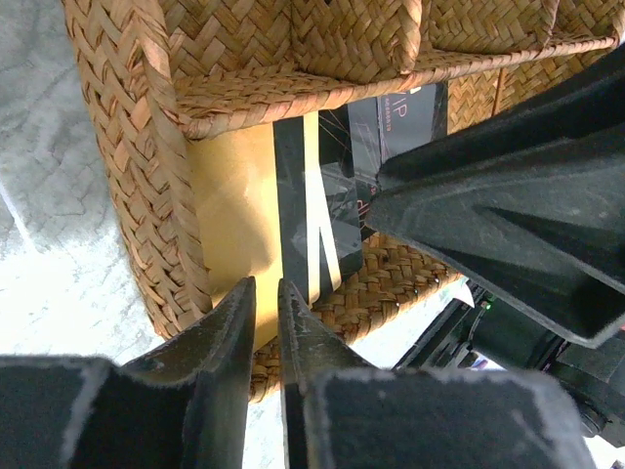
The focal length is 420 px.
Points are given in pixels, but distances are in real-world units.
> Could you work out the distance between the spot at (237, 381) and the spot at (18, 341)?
105 millimeters
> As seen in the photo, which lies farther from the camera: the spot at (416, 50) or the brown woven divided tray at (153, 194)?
The spot at (416, 50)
